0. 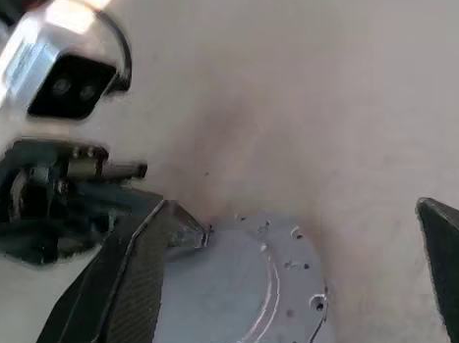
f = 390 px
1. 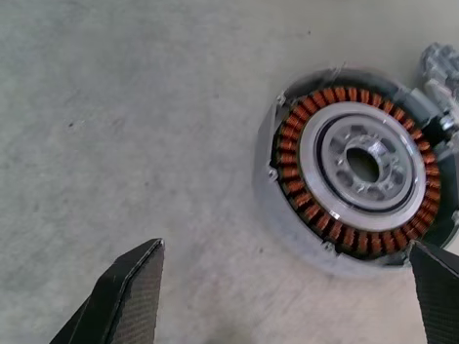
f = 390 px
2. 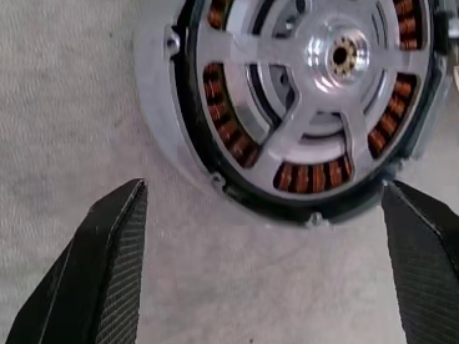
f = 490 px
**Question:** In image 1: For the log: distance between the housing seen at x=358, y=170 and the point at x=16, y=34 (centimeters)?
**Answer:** 15.4 centimeters

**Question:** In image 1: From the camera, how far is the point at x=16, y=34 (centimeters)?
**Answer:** 16.4 centimeters

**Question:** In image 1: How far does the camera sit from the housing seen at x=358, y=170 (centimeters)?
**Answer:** 16.8 centimeters

